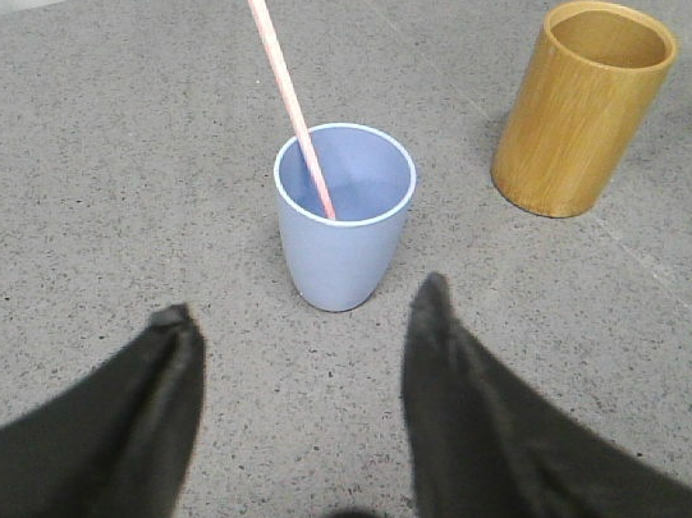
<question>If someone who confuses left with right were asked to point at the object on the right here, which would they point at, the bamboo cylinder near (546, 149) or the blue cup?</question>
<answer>The blue cup.</answer>
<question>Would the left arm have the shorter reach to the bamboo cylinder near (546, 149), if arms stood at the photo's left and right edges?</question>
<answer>No.</answer>
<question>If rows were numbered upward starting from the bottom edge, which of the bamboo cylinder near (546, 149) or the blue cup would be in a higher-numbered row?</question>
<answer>The bamboo cylinder.</answer>
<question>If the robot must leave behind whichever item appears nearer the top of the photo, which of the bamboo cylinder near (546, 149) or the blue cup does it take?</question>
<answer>The blue cup.</answer>
